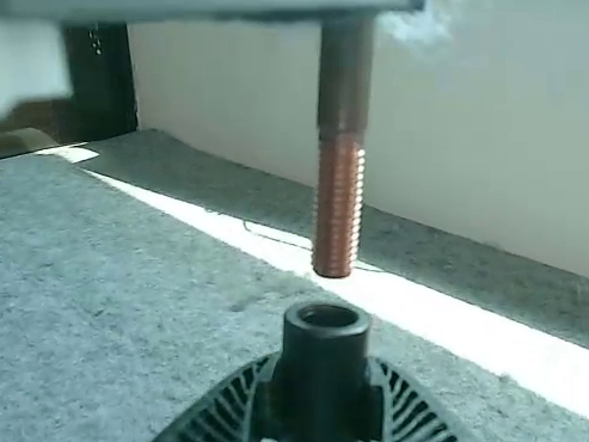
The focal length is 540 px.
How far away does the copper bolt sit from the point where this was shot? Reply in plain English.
Depth: 92 mm.

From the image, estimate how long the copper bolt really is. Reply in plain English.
49 mm end to end.

